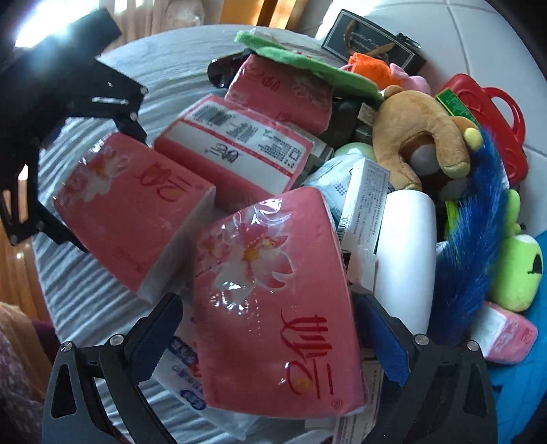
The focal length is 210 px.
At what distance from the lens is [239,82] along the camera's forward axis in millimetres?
168

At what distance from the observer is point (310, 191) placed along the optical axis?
106 millimetres

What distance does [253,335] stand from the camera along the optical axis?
0.279 feet

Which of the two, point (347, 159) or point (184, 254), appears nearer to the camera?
point (184, 254)

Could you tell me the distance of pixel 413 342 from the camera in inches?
2.37

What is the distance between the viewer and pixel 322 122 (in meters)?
0.201

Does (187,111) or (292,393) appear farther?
(187,111)

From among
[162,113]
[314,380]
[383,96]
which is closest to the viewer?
[314,380]

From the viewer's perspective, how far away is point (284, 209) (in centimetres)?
10.4

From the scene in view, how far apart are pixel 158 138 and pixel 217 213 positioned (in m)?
0.079

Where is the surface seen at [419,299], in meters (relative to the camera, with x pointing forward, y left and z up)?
(0.092, -0.085, -0.038)

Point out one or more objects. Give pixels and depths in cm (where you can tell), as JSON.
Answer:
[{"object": "blue mat", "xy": [533, 383]}, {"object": "brown plush", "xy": [421, 143], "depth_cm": 13.5}, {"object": "white roll", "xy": [407, 246], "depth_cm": 10.8}, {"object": "blue feather duster", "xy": [475, 232]}, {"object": "red case", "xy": [492, 116]}, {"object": "green plush", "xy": [516, 270]}]

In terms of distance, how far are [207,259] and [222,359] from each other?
0.054 meters

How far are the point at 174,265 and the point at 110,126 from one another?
20.6 centimetres

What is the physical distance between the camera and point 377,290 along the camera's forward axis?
0.108 meters

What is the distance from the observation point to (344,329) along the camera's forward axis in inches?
2.96

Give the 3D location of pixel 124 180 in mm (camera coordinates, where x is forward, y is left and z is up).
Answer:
(113, 96, 35)

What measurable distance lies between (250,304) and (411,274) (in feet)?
0.299
